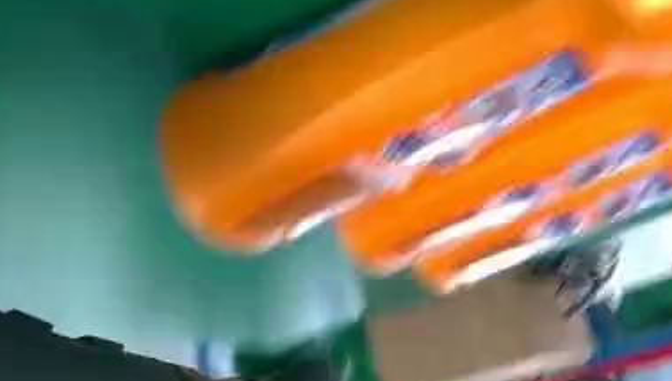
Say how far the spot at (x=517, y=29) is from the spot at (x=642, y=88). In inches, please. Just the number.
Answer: 4.3
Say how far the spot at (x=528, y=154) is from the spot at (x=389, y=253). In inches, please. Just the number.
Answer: 4.3
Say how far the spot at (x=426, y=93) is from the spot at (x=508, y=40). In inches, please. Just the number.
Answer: 1.5
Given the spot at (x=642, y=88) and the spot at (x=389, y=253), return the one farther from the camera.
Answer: spot at (x=389, y=253)
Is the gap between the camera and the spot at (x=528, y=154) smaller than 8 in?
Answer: no
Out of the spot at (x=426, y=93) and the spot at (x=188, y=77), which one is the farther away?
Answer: spot at (x=188, y=77)
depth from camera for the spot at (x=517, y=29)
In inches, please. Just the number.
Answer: 11.1
